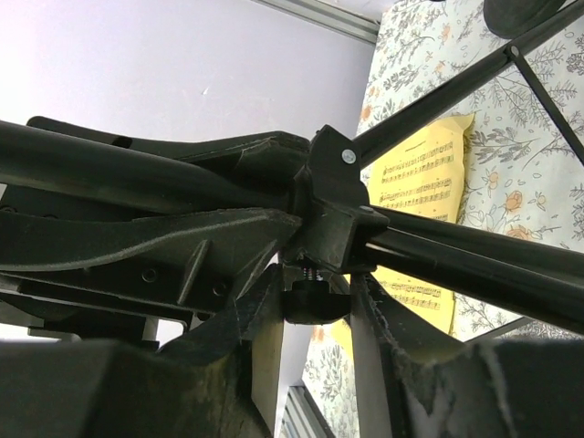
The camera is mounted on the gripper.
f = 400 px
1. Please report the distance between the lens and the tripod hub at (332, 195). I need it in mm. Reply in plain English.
The tripod hub at (332, 195) sits 134mm from the camera.
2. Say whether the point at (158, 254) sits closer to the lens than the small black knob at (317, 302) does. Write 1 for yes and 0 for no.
0
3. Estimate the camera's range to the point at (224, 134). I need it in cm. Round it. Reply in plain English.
Relative to the camera, the point at (224, 134) sits at a depth of 71cm.
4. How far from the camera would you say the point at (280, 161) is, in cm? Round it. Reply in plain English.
Measured from the camera, the point at (280, 161) is 14cm away.
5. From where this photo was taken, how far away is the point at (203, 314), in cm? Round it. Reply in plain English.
The camera is separated from the point at (203, 314) by 18cm.
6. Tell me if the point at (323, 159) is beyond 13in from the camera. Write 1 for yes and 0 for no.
0
